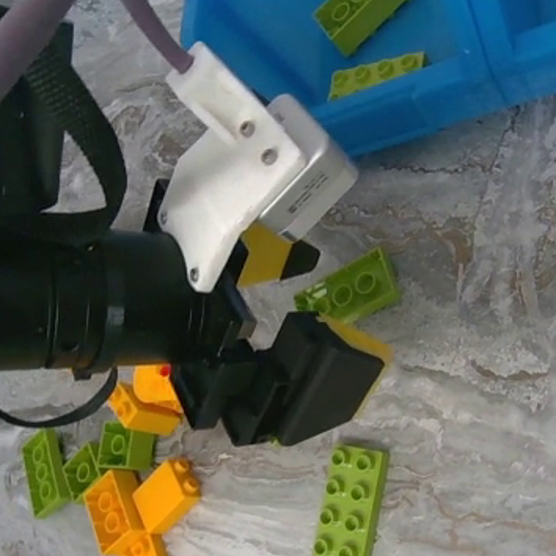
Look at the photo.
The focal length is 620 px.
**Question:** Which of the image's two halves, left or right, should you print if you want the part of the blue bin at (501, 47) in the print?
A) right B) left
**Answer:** A)

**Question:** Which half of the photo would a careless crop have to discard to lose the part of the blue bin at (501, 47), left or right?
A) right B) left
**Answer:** A)

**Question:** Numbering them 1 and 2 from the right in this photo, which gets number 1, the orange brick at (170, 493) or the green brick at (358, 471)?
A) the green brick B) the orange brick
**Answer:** A)

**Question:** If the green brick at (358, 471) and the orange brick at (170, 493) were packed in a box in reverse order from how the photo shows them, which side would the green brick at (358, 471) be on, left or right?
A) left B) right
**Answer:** A)

